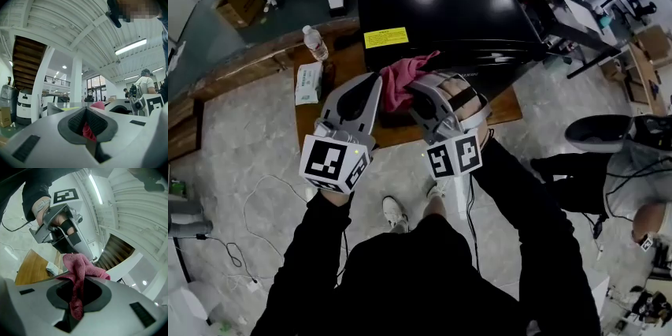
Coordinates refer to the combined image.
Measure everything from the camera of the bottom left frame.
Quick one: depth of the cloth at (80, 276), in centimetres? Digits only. 8.6
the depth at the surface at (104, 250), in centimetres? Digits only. 277.2
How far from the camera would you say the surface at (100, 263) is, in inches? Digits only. 122.6
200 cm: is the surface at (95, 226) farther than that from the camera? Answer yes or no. Yes
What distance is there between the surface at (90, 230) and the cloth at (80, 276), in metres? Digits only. 3.608
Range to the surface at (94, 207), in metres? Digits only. 2.330
